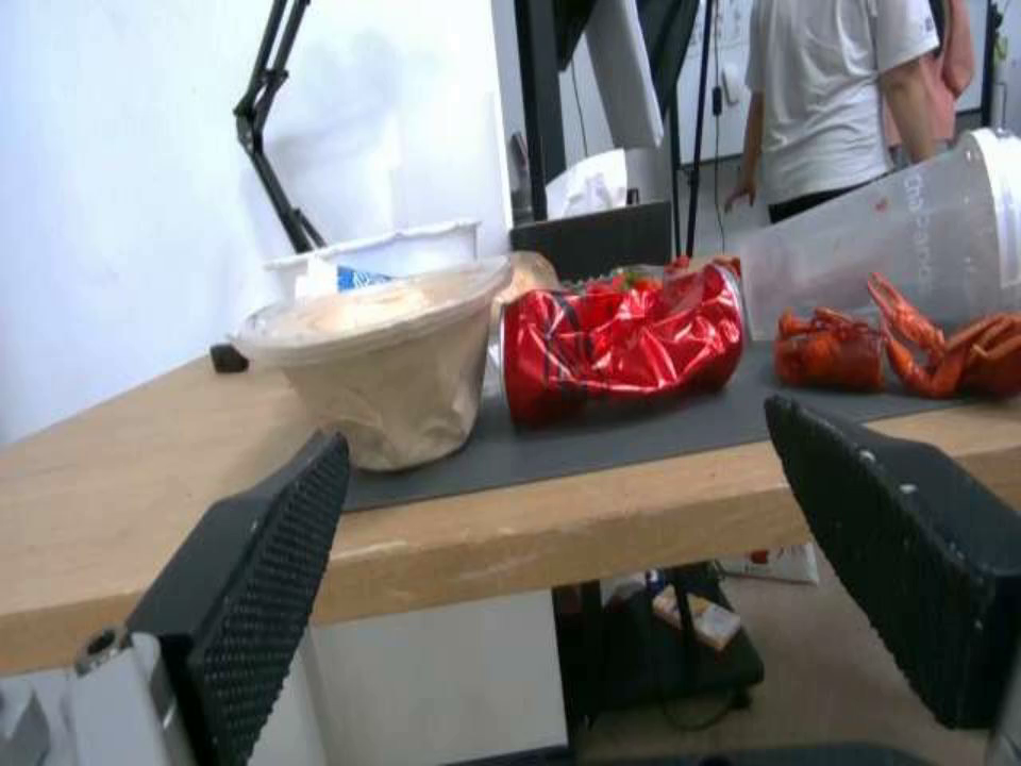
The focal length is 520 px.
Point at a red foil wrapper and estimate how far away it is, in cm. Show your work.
Position in the image: (647, 342)
Edge pixels: (503, 363), (743, 327)
Size in the image = √((743 − 503)² + (363 − 327)²) = 243 px
Physical size ≈ 12.9 cm
Distance from the camera = focal length × physical size ÷ size in the image = 520 × 12.9 ÷ 243 = 27.6 cm
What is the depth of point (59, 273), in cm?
84.0
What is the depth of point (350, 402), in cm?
23.2
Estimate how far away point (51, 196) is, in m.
0.817
